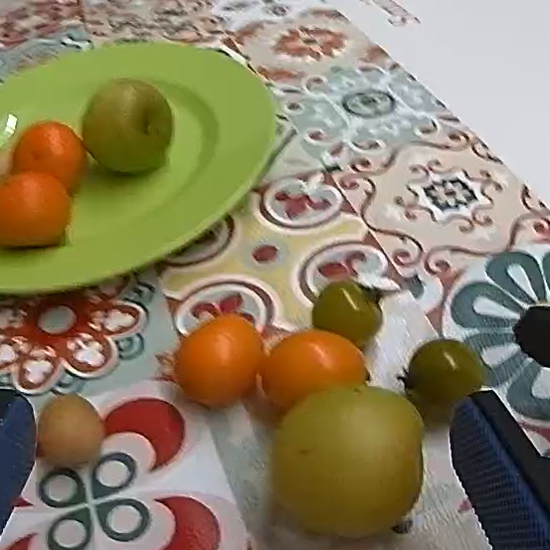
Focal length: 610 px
Should a planner that only sees the right half of the picture be able to grasp the small tan fruit @ (69, 430)?
[1] yes
[2] no
=> 2
Suppose wrapping paper unrolled sideways across the frame reached the green apple @ (128, 126) first and the big yellow-green apple @ (347, 461) second. Which edge, left or right, did it start at?
[1] right
[2] left
=> 2
With view-space z negative in front of the camera, would the green apple @ (128, 126) or the small tan fruit @ (69, 430) have a z of smaller magnitude? Select the green apple @ (128, 126) or the small tan fruit @ (69, 430).
[1] the small tan fruit
[2] the green apple
=> 1
If the big yellow-green apple @ (347, 461) and the green apple @ (128, 126) swapped places, would the big yellow-green apple @ (347, 461) end up farther from the camera than it is now?
[1] yes
[2] no
=> 1
If someone said the big yellow-green apple @ (347, 461) is to the right of the small tan fruit @ (69, 430) in this photo, would they be right?
[1] no
[2] yes
=> 2
If a spotlight crossed the photo starting at the left edge, would it light the green plate @ (151, 236) before or after lighting the centre?
[1] after
[2] before
=> 2
